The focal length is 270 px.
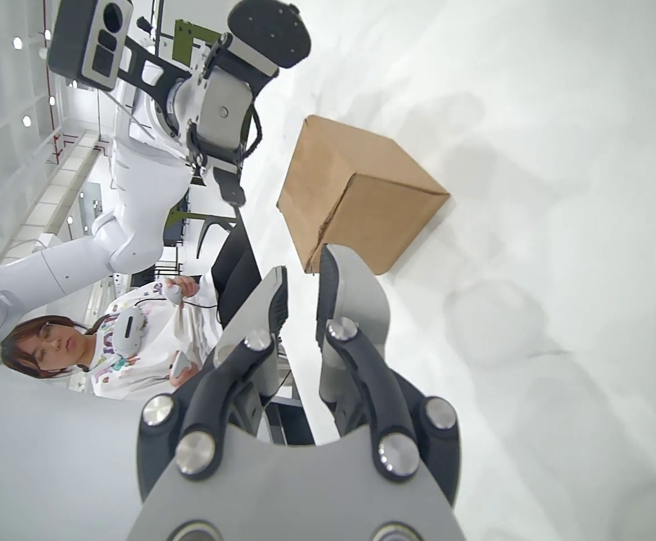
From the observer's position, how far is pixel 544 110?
0.439 feet

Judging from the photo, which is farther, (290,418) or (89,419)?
(290,418)

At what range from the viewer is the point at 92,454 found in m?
0.319

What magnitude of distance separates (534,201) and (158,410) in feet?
0.601

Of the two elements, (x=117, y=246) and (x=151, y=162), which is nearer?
(x=151, y=162)

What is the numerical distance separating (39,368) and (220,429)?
106.5 cm

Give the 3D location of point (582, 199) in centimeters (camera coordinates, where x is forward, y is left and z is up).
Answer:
(12.3, -11.9, 3.3)

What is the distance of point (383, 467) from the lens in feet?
0.181

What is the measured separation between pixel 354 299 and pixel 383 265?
131 mm

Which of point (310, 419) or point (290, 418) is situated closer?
point (310, 419)

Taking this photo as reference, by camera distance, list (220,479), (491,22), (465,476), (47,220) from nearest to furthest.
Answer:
(220,479), (491,22), (465,476), (47,220)

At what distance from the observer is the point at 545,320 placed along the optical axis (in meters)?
0.137

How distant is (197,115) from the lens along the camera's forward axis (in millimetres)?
203

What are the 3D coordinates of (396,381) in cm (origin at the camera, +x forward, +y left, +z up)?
(7.4, -1.8, -3.0)

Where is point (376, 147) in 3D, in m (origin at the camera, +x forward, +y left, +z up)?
(0.193, -0.034, 0.090)

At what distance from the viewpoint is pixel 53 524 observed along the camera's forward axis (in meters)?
0.258

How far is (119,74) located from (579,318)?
35.6 cm

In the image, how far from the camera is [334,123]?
0.199 m

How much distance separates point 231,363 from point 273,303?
3.2 centimetres

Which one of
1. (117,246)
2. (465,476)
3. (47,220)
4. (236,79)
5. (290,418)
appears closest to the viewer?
(465,476)

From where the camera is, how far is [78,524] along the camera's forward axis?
0.917ft

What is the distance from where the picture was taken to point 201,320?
863 mm

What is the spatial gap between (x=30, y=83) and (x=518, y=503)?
23.960 ft
